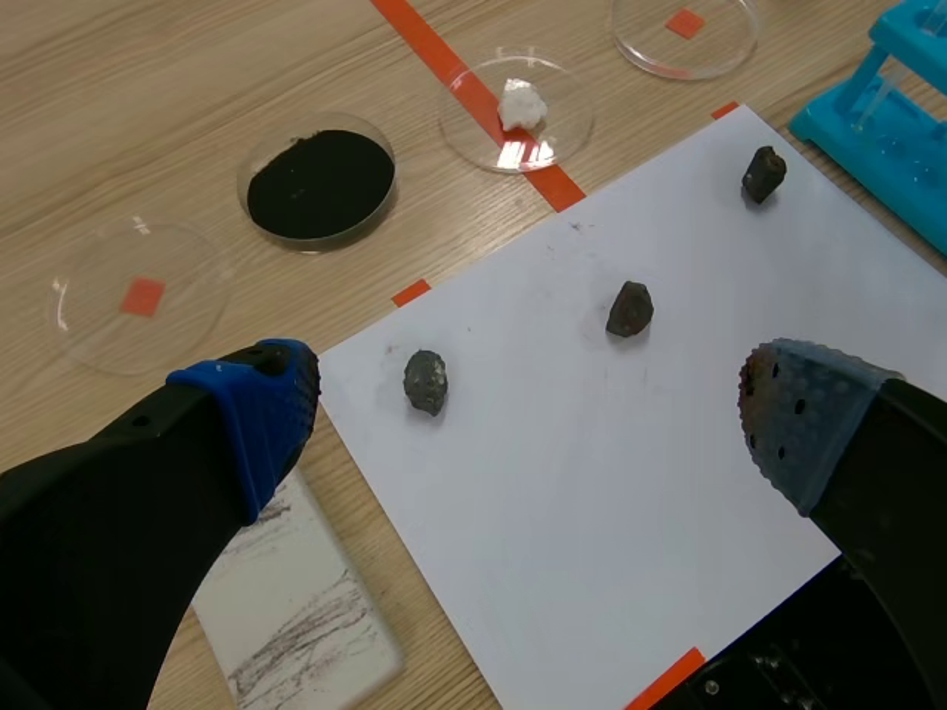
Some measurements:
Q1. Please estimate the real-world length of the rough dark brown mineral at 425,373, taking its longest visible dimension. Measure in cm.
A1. approx. 2.7 cm

